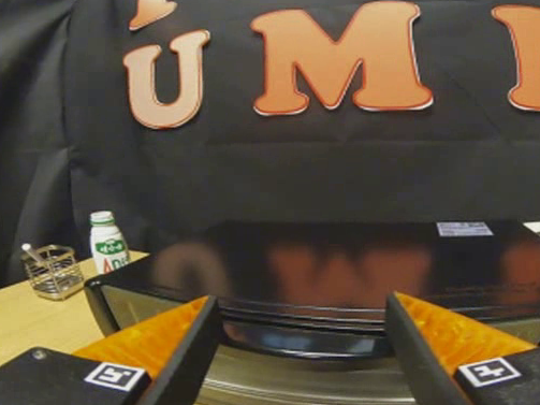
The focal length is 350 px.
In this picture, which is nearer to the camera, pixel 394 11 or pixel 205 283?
pixel 205 283

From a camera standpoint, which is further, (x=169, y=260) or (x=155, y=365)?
(x=169, y=260)

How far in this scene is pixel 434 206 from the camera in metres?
0.689

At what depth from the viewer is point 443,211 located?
2.242 ft

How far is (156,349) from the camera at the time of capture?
107mm

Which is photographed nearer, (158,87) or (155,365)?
(155,365)

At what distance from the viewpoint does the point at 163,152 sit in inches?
36.02

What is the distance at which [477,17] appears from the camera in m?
0.542

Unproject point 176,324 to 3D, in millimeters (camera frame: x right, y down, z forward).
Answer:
(-38, 56, 130)

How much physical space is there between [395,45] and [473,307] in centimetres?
65.3

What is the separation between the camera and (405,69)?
63.5 centimetres

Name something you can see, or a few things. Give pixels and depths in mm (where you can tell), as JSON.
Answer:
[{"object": "small white bottle", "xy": [107, 242], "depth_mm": 510}, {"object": "toaster oven", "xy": [358, 269]}, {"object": "small wire basket", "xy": [54, 272]}]

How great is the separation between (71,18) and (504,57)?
1.309m

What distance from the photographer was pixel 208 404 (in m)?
0.272

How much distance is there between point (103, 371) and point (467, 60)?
2.544 ft

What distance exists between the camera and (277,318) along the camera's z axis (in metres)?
0.195

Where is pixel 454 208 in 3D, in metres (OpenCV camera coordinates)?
(0.390, 0.021, 0.673)

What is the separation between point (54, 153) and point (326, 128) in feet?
2.761
